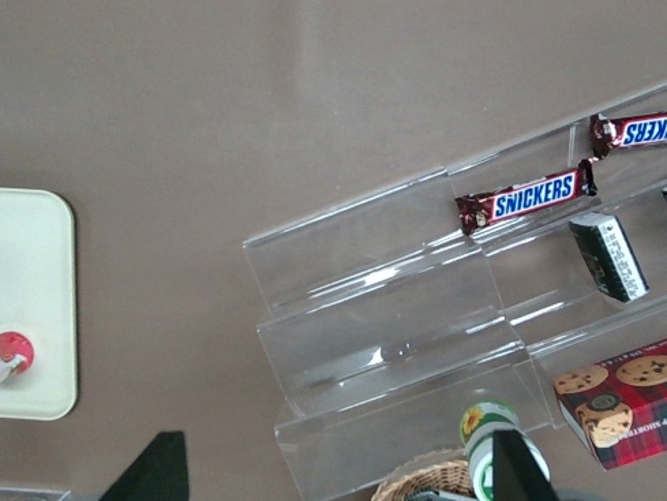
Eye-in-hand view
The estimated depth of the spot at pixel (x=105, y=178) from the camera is 23.8in.
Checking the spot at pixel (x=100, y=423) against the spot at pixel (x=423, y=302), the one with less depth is the spot at pixel (x=423, y=302).
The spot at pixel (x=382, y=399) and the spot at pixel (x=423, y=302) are 4.2in apart.
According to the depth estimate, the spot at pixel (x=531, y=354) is 18.2in from the camera.
